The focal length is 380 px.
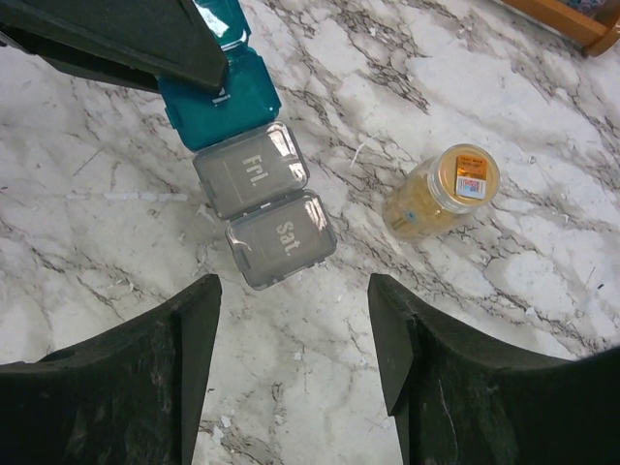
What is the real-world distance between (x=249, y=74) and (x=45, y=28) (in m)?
0.064

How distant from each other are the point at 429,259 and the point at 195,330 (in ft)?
0.768

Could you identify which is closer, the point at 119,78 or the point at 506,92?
the point at 119,78

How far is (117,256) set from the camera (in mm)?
283

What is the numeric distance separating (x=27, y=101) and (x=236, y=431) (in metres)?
0.300

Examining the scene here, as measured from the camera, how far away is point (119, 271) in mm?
281

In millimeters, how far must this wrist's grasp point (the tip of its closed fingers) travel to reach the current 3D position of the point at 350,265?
155

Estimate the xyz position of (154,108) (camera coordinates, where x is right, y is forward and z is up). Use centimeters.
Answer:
(-12.8, 30.7, 10.2)

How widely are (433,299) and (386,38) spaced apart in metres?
0.235

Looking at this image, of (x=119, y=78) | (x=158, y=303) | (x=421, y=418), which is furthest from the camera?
(x=158, y=303)

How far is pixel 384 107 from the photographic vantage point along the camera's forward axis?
330mm

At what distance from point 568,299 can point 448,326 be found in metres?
0.290

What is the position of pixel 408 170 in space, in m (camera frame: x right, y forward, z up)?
(0.081, 0.321, 0.053)

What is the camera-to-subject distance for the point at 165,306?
0.107 m

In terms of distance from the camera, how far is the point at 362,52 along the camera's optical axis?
338 mm

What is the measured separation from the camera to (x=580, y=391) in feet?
0.133

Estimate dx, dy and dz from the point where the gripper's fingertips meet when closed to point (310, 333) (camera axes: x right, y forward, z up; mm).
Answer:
(6, 138, -56)

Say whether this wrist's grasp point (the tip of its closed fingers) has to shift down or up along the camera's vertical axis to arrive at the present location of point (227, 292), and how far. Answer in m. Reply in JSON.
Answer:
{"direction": "down", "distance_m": 0.025}

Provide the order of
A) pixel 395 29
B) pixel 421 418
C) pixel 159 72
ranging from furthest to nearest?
pixel 395 29, pixel 159 72, pixel 421 418

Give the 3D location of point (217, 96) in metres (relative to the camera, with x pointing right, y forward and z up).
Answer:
(-0.035, 0.139, 0.051)

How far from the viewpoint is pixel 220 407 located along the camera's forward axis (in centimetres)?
27.1

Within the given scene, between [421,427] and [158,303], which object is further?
[158,303]

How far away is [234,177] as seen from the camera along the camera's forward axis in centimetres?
14.1

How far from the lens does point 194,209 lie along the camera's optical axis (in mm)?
295

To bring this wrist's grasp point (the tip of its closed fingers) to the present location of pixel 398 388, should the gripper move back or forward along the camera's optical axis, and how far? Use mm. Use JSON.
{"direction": "back", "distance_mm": 46}

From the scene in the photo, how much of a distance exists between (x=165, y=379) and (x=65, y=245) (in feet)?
0.797
